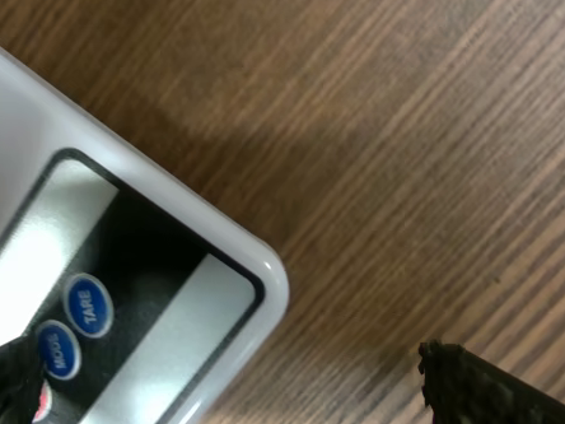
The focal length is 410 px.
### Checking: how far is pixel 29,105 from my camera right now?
8.3 cm

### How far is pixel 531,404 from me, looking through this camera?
7.1 cm

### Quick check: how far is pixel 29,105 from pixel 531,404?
11.0 cm

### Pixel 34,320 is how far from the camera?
8.9 cm

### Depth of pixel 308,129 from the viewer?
10.5 cm

